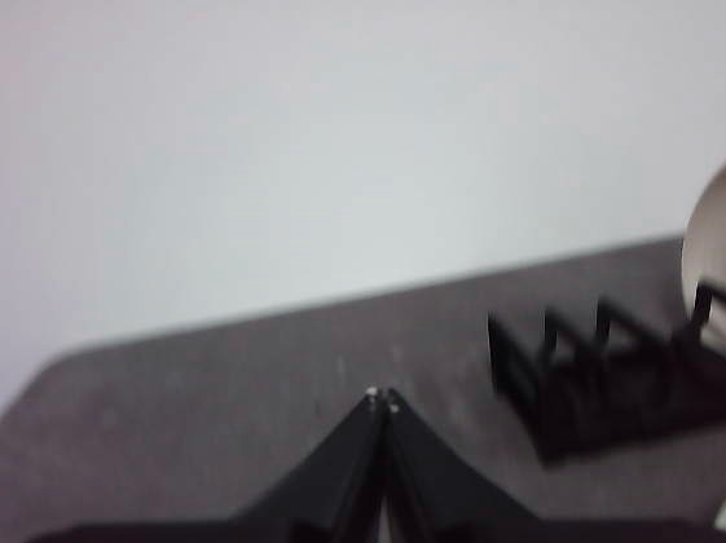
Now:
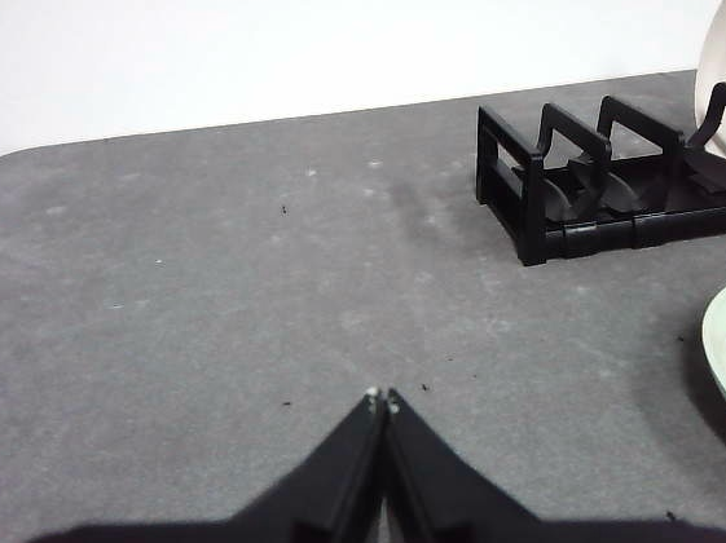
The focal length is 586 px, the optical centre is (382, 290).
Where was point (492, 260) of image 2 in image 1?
[513, 458]
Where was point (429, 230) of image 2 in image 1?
[452, 425]
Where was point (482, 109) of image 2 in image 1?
[491, 316]
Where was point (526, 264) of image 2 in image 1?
[544, 464]
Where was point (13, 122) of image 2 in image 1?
[72, 328]
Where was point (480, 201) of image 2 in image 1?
[497, 393]
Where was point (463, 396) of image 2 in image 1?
out of view
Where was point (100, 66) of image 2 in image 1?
[151, 276]
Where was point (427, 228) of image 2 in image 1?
[451, 422]
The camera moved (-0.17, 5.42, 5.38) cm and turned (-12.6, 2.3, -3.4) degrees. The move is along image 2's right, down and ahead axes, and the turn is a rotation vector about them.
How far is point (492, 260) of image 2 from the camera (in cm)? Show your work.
Match in image 1: (513, 458)
Lens distortion: small
Without the rotation = (513, 458) rotated by (12.6, -2.3, 3.4) degrees = (478, 330)
Disparity in y = 330 − 260 = 70 px
Pixels from centre = 330 − 290 = 40 px
Depth = (focal length × move down − pixels from centre × move ahead) ÷ disparity = (586 × 5.42 − 40 × 5.38) ÷ 70 = (3176.12 − 215.2) ÷ 70 = 2960.92 ÷ 70 = 42.3 cm
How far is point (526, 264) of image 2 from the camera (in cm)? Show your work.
Match in image 1: (544, 464)
Lens distortion: small
Without the rotation = (544, 464) rotated by (12.6, -2.3, 3.4) degrees = (507, 337)
Disparity in y = 337 − 264 = 73 px
Pixels from centre = 337 − 290 = 47 px
Depth = (focal length × move down − pixels from centre × move ahead) ÷ disparity = (586 × 5.42 − 47 × 5.38) ÷ 73 = (3176.12 − 252.86) ÷ 73 = 2923.26 ÷ 73 = 40.0 cm
